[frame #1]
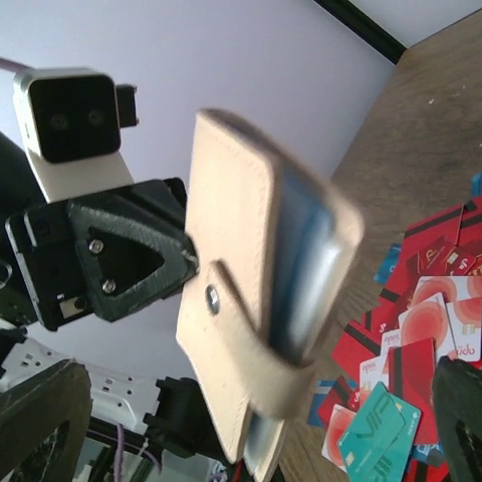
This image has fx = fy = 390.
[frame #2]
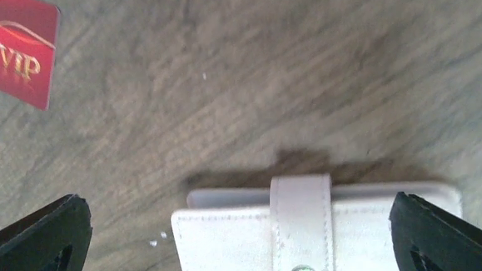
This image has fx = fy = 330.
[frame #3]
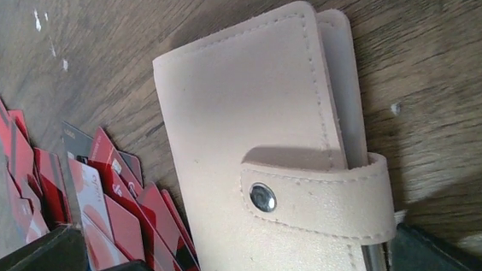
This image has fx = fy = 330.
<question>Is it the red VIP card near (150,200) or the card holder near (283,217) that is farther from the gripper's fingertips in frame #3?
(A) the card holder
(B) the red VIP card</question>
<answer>B</answer>
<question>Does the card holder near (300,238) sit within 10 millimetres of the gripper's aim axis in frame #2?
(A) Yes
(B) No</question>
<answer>B</answer>
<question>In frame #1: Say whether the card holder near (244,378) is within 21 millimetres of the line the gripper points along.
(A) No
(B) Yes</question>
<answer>B</answer>
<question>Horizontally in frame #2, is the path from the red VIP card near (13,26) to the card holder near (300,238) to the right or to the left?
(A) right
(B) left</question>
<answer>A</answer>
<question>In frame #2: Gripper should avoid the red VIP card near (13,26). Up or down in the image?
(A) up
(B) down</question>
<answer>B</answer>
